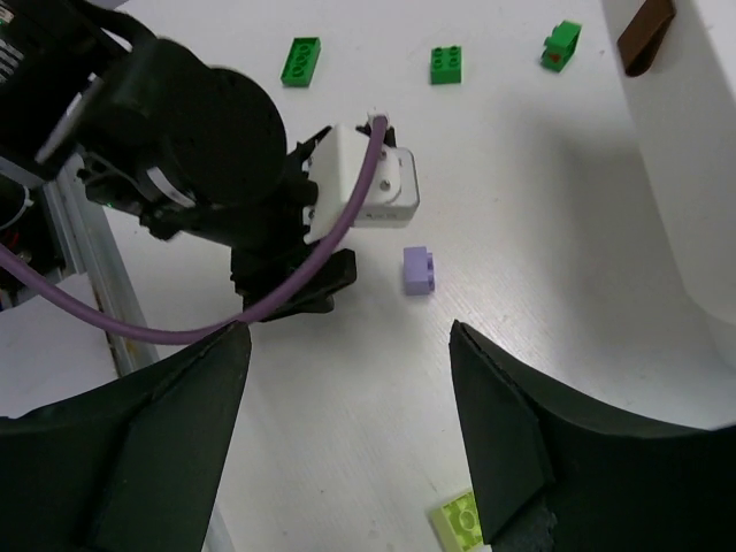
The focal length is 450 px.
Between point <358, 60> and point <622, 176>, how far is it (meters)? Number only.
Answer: 0.31
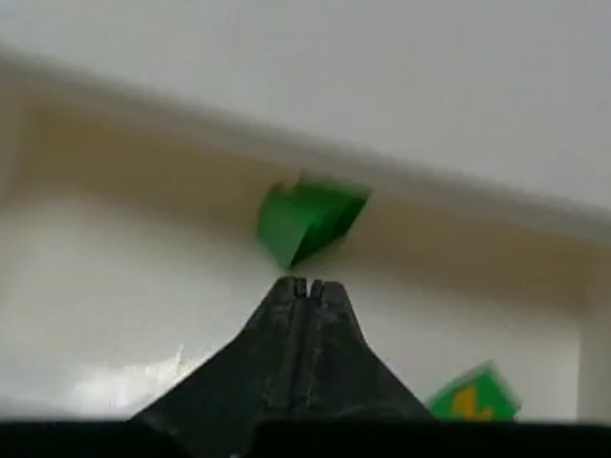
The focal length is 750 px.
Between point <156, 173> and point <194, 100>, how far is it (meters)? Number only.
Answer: 0.09
